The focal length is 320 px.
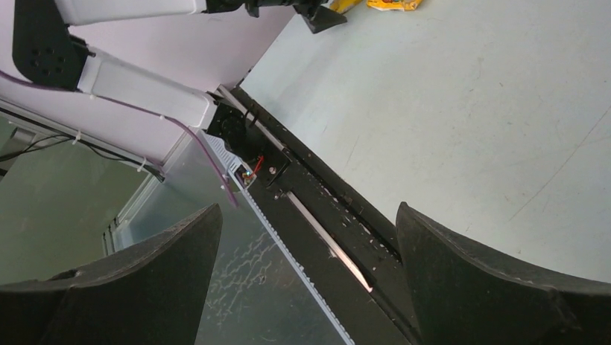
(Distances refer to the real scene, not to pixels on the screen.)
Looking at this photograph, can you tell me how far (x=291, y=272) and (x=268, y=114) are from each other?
0.358 meters

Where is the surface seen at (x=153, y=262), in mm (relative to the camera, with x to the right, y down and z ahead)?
(-39, 23, 82)

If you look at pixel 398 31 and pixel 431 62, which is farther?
pixel 398 31

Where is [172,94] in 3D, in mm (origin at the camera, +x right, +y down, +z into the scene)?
(-204, -119, 494)

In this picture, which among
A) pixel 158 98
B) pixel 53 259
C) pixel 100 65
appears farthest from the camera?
pixel 53 259

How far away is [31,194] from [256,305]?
3.178 ft

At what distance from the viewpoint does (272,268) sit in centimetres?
54.6

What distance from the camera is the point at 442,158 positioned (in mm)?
446

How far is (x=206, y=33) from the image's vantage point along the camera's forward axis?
0.795 meters

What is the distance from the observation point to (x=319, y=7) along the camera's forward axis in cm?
60.4

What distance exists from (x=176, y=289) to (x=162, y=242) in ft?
0.048

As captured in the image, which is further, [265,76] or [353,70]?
[265,76]

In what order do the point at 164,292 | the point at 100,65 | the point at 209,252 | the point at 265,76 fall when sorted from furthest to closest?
1. the point at 265,76
2. the point at 100,65
3. the point at 209,252
4. the point at 164,292

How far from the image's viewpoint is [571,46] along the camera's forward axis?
0.398 metres

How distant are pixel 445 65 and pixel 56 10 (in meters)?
0.519

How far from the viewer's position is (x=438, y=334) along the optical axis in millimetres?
100

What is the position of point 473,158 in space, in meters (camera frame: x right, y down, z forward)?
(0.223, -0.018, 0.421)

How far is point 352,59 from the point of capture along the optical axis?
62.2cm

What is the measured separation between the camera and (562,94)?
385mm

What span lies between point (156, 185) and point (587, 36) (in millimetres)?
940

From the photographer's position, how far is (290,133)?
659mm

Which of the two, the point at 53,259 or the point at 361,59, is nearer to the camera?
the point at 361,59

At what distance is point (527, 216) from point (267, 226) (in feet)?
1.313
